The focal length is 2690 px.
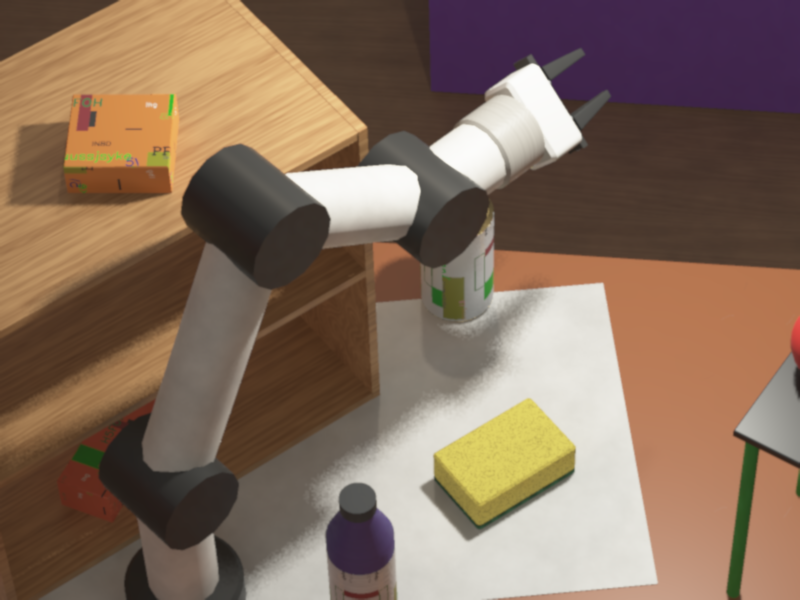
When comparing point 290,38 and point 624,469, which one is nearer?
point 624,469

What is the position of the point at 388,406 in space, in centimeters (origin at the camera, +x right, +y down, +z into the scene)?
(-1.0, 9.4, 238.1)

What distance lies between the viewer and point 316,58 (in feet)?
12.353

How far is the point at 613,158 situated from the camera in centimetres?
363.3

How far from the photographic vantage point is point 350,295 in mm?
2306

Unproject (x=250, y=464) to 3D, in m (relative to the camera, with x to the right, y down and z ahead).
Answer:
(-0.130, 0.143, 2.334)

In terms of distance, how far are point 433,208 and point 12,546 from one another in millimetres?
499

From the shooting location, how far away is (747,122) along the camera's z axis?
3.669m

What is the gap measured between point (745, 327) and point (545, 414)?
0.225m

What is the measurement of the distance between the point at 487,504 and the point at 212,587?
24.3 cm

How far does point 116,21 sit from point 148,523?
0.416 metres

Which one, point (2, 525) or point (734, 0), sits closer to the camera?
point (2, 525)

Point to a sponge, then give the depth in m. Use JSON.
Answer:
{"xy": [504, 463], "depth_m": 2.292}

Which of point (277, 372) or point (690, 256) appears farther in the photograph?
point (690, 256)

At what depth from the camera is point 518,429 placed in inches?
91.12

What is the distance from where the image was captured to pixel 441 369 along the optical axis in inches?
94.71

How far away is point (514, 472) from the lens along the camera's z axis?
7.500 feet

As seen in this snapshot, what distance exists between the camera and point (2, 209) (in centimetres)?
207.5
